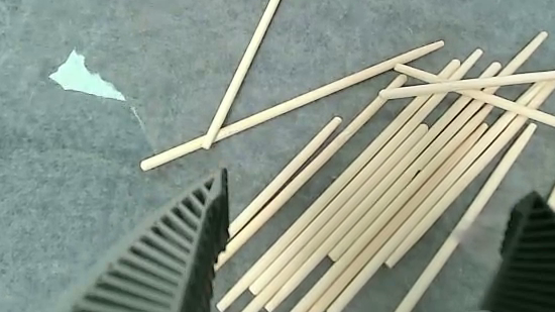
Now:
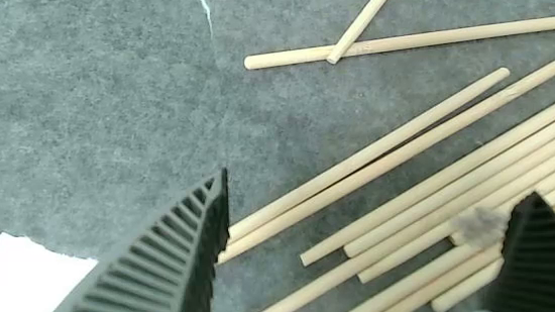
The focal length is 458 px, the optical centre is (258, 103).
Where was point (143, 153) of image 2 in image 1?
[77, 259]
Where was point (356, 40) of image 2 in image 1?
[222, 126]
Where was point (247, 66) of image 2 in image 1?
[144, 168]
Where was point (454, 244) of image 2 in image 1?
[333, 260]
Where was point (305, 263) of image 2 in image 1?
[221, 309]
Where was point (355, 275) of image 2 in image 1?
[262, 307]
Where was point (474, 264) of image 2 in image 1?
[354, 273]
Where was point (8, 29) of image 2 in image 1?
out of view
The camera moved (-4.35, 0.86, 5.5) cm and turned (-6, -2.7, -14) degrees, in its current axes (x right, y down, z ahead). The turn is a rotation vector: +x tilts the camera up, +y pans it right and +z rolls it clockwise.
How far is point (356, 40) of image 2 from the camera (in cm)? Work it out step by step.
In image 1: (222, 126)
Lens distortion: small
Without the rotation = (222, 126) rotated by (6, 2.7, 14) degrees = (245, 72)
Parallax in x = 245 - 356 = -111 px
Pixels from centre = 245 - 258 = -13 px
Depth = (focal length · move right - pixels from centre · move ahead) / parallax = (458 · (-4.35) - (-13) · 5.5) / (-111) = (-1992.3 - (-71.5)) / (-111) = -1920.8 / (-111) = 17.3 cm
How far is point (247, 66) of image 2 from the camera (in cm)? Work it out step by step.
In image 1: (144, 168)
Lens distortion: small
Without the rotation = (144, 168) rotated by (6, 2.7, 14) degrees = (161, 93)
Parallax in x = 161 - 247 = -86 px
Pixels from centre = 161 - 258 = -97 px
Depth = (focal length · move right - pixels from centre · move ahead) / parallax = (458 · (-4.35) - (-97) · 5.5) / (-86) = (-1992.3 - (-533.5)) / (-86) = -1458.8 / (-86) = 17.0 cm
